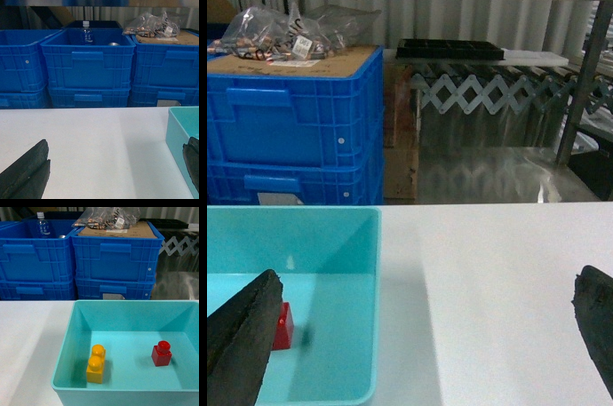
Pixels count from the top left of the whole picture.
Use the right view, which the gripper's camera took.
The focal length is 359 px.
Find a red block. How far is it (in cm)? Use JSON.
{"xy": [284, 327], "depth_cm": 35.6}
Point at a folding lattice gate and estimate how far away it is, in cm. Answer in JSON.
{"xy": [506, 89], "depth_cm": 148.4}
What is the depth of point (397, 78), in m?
1.01
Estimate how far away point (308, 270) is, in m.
0.46
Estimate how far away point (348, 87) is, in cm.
57.1
